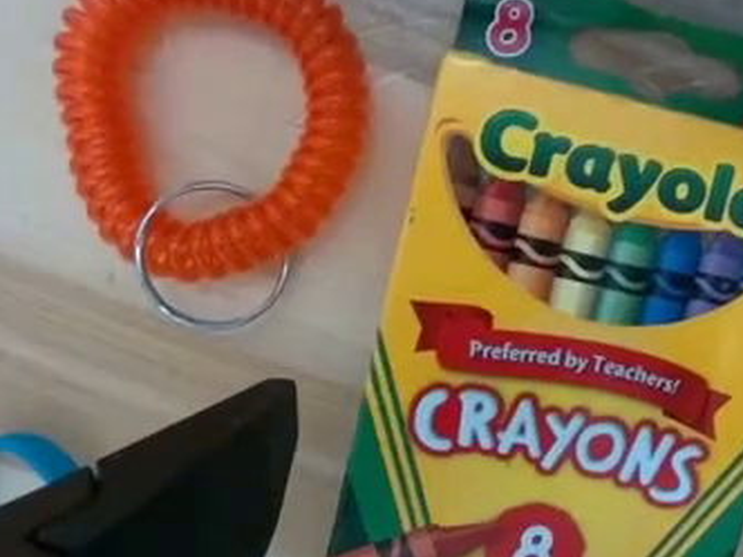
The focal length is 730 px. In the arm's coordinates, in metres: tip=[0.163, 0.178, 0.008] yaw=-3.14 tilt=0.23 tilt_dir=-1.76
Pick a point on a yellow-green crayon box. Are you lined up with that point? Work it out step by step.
Yellow-green crayon box: at (605, 316)
Going straight down, the gripper lands at: (542, 384)
Offset right in the picture: about 0.011 m
Offset up in the picture: about 0.012 m
Picture right, in the arm's axes = (cos(yaw), sin(yaw)) = (cos(-3.14), sin(-3.14)) = (-1.000, -0.002)
Picture up, in the arm's axes = (-sin(yaw), cos(yaw)) = (0.002, -1.000)
Move = offset right * picture right + offset up * picture up = 0.011 * (-1.000, -0.002) + 0.012 * (0.002, -1.000) = (-0.011, -0.012) m
New position = tip + move = (0.163, 0.178) + (-0.011, -0.012) = (0.152, 0.166) m
Distance to move = sqrt((-0.011)^2 + (-0.012)^2) = 0.016 m
Lined up (within 0.02 m)? 0.016 < 0.02, so yes
